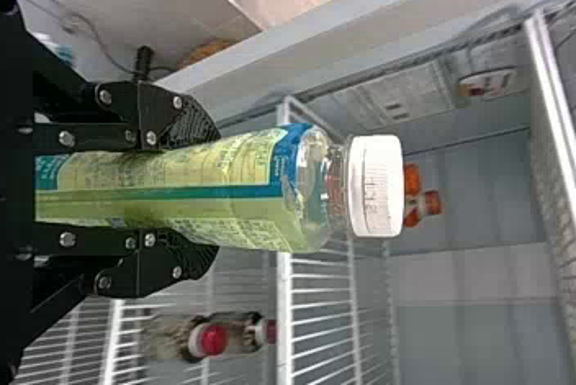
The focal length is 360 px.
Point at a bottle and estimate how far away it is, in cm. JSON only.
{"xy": [267, 189], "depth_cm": 12.7}
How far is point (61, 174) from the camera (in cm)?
16.1
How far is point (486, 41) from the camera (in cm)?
38.9
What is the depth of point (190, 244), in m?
0.157
